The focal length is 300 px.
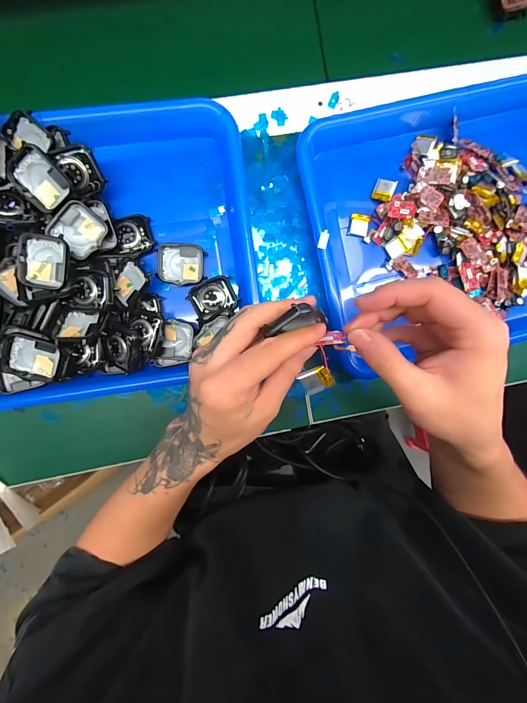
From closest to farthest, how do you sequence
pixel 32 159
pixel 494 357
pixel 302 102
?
pixel 494 357, pixel 32 159, pixel 302 102

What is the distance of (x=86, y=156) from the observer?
0.828 ft

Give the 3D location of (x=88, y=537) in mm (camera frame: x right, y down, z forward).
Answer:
(-169, 179, 292)

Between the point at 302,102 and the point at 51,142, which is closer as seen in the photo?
the point at 51,142

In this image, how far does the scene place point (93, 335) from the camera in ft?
0.881

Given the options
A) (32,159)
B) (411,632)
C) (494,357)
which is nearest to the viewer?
(494,357)

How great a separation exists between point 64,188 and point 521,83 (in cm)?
43.4

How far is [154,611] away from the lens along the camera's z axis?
24.3cm

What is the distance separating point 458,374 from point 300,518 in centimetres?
19.3

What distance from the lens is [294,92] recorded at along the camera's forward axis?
0.300 metres

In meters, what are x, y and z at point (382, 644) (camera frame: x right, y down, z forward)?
(0.076, 0.187, 0.193)

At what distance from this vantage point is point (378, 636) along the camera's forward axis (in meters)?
0.197

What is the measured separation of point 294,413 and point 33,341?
254 mm

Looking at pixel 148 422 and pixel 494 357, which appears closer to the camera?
pixel 494 357

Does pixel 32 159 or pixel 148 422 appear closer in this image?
pixel 32 159

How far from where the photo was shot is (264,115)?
298mm

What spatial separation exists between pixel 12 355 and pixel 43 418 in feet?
0.291

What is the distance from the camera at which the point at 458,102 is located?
0.937 feet

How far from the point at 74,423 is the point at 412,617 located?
1.109ft

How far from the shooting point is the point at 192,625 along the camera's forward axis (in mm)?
224

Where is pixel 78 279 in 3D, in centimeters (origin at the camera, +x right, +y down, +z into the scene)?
(-16.2, -6.3, 26.5)

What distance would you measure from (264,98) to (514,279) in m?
0.313

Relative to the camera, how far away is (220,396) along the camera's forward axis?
0.594 feet
